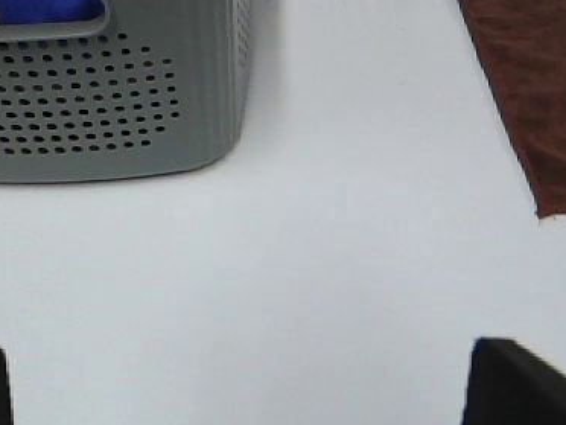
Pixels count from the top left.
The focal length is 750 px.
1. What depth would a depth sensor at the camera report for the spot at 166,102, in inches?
Approx. 16.6 inches
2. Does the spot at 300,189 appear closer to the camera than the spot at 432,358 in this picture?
No
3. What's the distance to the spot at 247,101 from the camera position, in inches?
Approx. 20.7 inches
